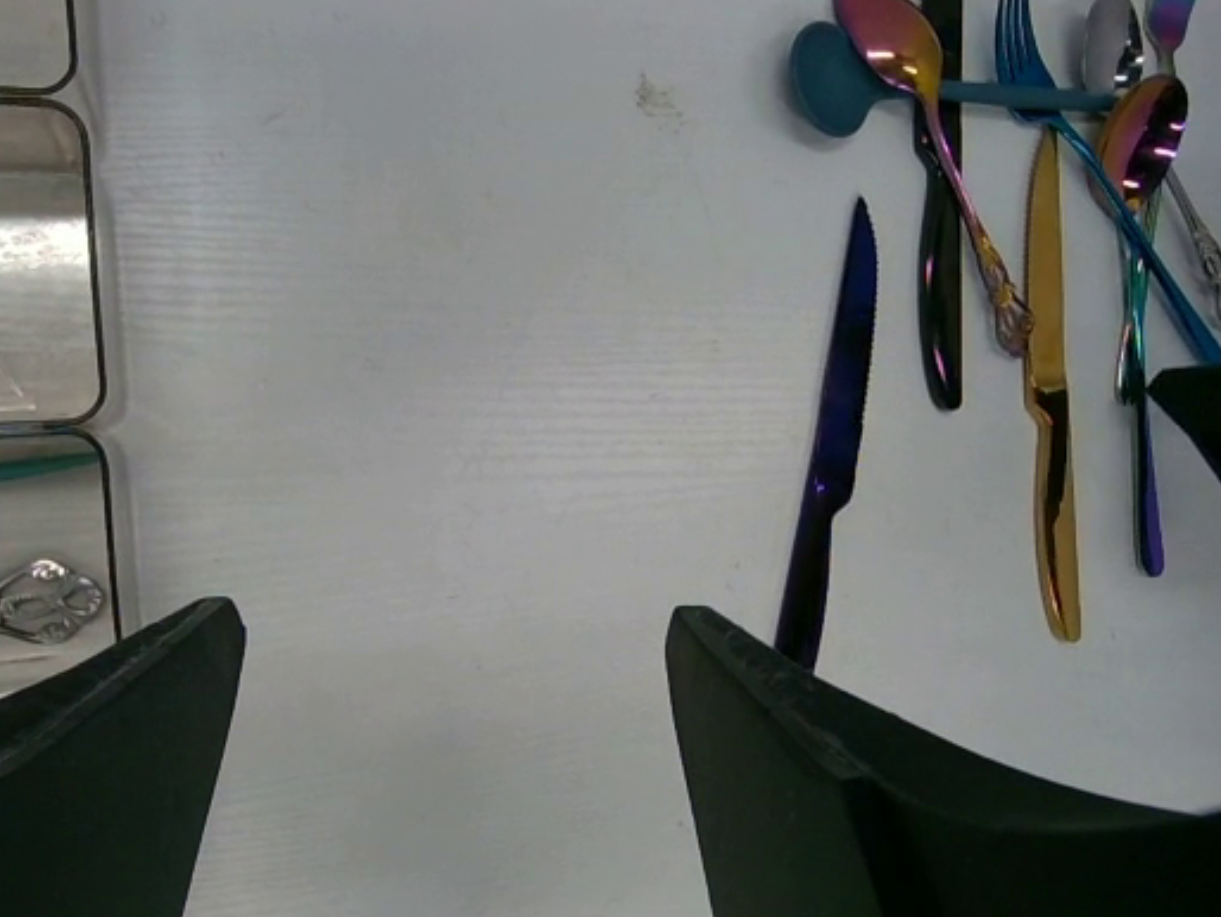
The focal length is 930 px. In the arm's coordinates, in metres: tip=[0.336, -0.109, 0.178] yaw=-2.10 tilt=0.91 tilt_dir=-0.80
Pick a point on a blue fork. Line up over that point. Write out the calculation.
Blue fork: at (1015, 51)
Going straight down, the gripper lands at: (313, 561)
Error right in the image ≈ 0.274 m
Error up in the image ≈ 0.199 m
Image right, in the arm's axes = (cos(yaw), sin(yaw)) = (cos(-2.10), sin(-2.10)) = (-0.505, -0.863)
Image up, in the arm's axes = (-sin(yaw), cos(yaw)) = (0.863, -0.505)
Move = error right × image right + error up × image up = 0.274 × (-0.505, -0.863) + 0.199 × (0.863, -0.505) = (0.033, -0.337) m
New position = tip + move = (0.336, -0.109) + (0.033, -0.337) = (0.369, -0.446) m
Length of the move = √(0.033² + (-0.337)²) = 0.339 m
Lined up before moving (within 0.02 m)? 0.339 ≥ 0.02, so no
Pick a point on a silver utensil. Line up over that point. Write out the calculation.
Silver utensil: at (46, 602)
Going straight down, the gripper lands at: (313, 561)
Error right in the image ≈ -0.079 m
Error up in the image ≈ -0.011 m
Image right, in the arm's axes = (cos(yaw), sin(yaw)) = (cos(-2.10), sin(-2.10)) = (-0.505, -0.863)
Image up, in the arm's axes = (-sin(yaw), cos(yaw)) = (0.863, -0.505)
Move = error right × image right + error up × image up = -0.079 × (-0.505, -0.863) + (-0.011) × (0.863, -0.505) = (0.030, 0.074) m
New position = tip + move = (0.336, -0.109) + (0.030, 0.074) = (0.366, -0.035) m
Length of the move = √(0.030² + 0.074²) = 0.080 m
Lined up before moving (within 0.02 m)? 0.080 ≥ 0.02, so no
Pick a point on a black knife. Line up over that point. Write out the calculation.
Black knife: at (941, 238)
Going straight down, the gripper lands at: (313, 561)
Error right in the image ≈ 0.239 m
Error up in the image ≈ 0.121 m
Image right, in the arm's axes = (cos(yaw), sin(yaw)) = (cos(-2.10), sin(-2.10)) = (-0.505, -0.863)
Image up, in the arm's axes = (-sin(yaw), cos(yaw)) = (0.863, -0.505)
Move = error right × image right + error up × image up = 0.239 × (-0.505, -0.863) + 0.121 × (0.863, -0.505) = (-0.016, -0.267) m
New position = tip + move = (0.336, -0.109) + (-0.016, -0.267) = (0.320, -0.376) m
Length of the move = √((-0.016)² + (-0.267)²) = 0.267 m
Lined up before moving (within 0.02 m)? 0.267 ≥ 0.02, so no
